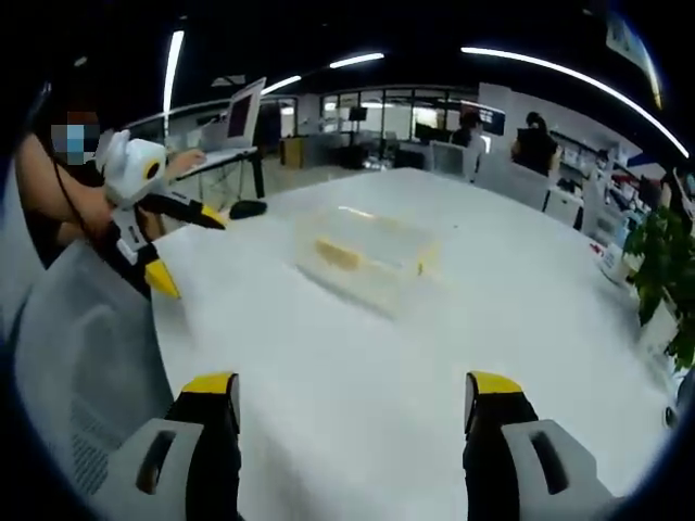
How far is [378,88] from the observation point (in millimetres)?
4551

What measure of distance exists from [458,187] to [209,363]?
101.6cm

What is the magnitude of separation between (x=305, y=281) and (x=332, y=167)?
5010 millimetres

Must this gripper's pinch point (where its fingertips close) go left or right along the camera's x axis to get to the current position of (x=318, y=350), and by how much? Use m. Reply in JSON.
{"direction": "left", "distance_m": 0.046}

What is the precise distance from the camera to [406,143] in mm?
4321

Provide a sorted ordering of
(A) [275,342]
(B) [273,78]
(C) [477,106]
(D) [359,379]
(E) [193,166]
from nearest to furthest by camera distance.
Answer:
1. (D) [359,379]
2. (A) [275,342]
3. (E) [193,166]
4. (C) [477,106]
5. (B) [273,78]

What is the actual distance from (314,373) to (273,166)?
5.807 metres

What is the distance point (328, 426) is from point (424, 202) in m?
0.624

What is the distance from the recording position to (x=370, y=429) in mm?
158

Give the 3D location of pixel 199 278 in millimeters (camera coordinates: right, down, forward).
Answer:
(-250, 19, 318)

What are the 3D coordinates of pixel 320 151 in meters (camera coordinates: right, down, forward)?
(-0.719, -2.694, 4.847)

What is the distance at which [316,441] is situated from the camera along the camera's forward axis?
14.8 cm

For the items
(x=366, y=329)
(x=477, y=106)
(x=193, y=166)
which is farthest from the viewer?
(x=477, y=106)

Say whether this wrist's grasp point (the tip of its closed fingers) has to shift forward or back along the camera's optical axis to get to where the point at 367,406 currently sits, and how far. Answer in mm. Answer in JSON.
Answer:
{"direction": "forward", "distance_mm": 49}

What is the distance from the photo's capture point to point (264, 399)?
0.175 m

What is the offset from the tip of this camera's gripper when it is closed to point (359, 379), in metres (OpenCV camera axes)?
(-0.004, 0.051, 0.073)

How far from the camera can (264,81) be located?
50.0cm

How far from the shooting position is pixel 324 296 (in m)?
0.296

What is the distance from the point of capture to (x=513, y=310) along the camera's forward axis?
0.271 metres

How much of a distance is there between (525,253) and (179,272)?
2.314 feet

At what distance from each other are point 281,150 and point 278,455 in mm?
5812

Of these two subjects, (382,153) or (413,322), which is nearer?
(413,322)

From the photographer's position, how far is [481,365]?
20.6 cm

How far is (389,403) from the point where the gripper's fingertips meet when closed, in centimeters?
8.8

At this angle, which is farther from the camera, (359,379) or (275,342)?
(275,342)

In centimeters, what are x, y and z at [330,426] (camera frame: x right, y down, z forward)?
(-1.8, 13.4, 16.0)

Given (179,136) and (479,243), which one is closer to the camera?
(479,243)
